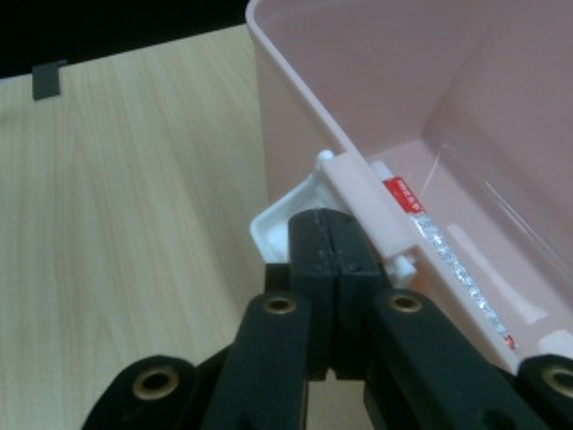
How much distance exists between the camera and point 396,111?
0.820 ft

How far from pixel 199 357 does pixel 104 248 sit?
0.091m

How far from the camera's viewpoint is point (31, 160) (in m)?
0.271

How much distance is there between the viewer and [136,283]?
220mm

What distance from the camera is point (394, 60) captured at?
21.4 cm

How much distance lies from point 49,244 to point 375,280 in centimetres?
22.6

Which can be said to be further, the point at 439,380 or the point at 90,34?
the point at 90,34

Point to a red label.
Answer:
(403, 194)

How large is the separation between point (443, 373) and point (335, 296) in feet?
0.088

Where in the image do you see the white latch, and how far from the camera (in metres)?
(366, 192), 0.083 metres

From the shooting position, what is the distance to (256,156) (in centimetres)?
27.3

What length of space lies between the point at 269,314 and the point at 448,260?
165 millimetres

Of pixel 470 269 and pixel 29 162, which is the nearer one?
pixel 470 269

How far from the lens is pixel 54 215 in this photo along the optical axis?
0.806 ft

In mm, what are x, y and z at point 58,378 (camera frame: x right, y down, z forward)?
(-114, 82, 192)

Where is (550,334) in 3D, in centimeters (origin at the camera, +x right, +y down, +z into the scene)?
(13.8, 6.3, 20.4)

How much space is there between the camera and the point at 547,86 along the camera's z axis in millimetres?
209

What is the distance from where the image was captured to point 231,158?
10.69 inches
